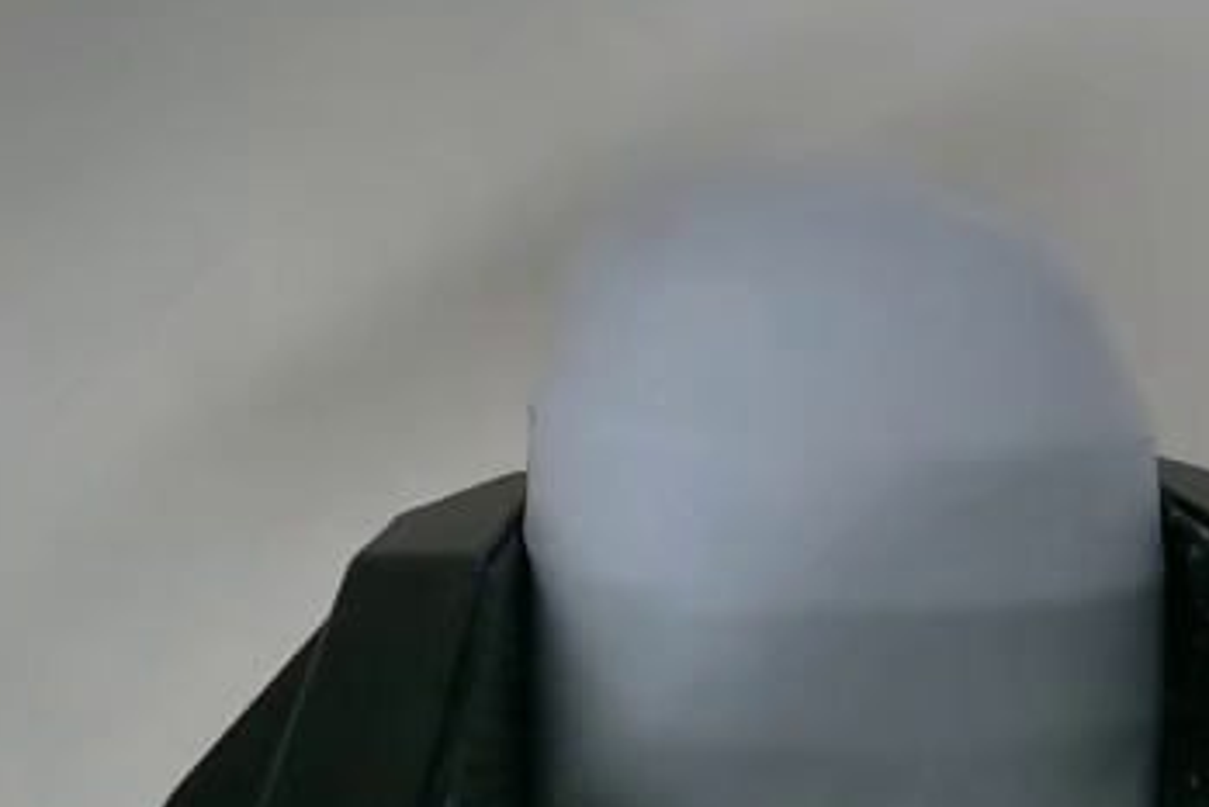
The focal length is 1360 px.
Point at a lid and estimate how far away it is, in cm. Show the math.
Position in the image: (840, 652)
Edge pixels: (538, 649), (1158, 649)
Span in the image = 1158 - 538 = 620 px
Actual span ≈ 3.7 cm
Depth = focal length · actual span / span in the image = 1360 · 3.7 / 620 = 8.1 cm
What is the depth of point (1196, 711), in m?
0.080
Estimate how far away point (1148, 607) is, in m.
0.082
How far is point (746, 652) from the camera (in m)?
0.076
